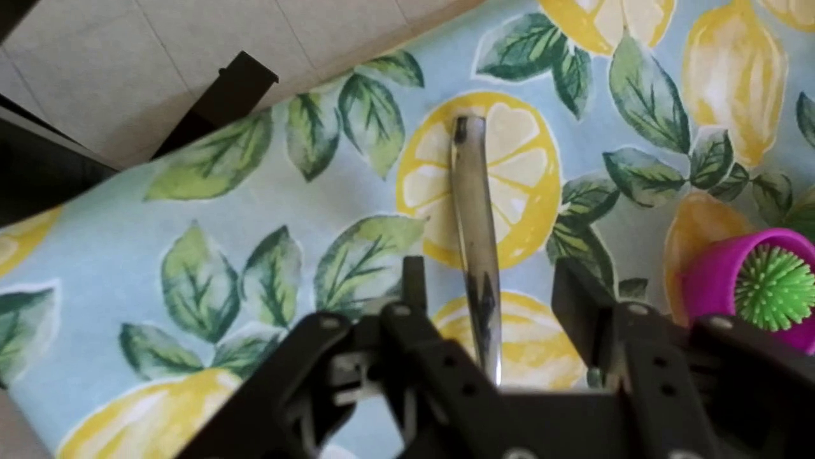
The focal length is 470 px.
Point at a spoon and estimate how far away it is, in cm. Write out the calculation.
Position in the image: (474, 222)
Opposite edges: (460, 251), (496, 248)
Size in the image = √((496 - 460)² + (251 - 248)²) = 36 px
Real size ≈ 1.5 cm
Depth = focal length × real size / size in the image = 470 × 1.5 / 36 = 19.6 cm
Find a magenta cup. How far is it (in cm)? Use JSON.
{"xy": [713, 273], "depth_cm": 20.3}
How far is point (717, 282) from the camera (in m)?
0.198
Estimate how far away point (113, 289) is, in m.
0.161
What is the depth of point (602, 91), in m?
0.216
